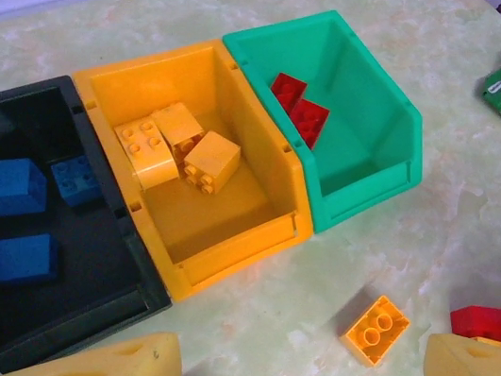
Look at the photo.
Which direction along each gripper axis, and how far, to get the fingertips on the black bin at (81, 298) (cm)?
left: 16.9 cm, then down: 12.1 cm, then forward: 14.1 cm

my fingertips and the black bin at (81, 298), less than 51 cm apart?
yes

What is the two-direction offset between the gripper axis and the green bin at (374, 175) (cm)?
right: 6.1 cm, then down: 5.7 cm

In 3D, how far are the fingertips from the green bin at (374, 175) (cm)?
approximately 24.6 cm

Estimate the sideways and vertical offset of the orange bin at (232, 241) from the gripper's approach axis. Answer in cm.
left: 5.3 cm, then down: 8.1 cm

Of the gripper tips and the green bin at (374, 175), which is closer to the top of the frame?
the green bin at (374, 175)

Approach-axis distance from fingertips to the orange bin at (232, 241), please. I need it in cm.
approximately 16.0 cm

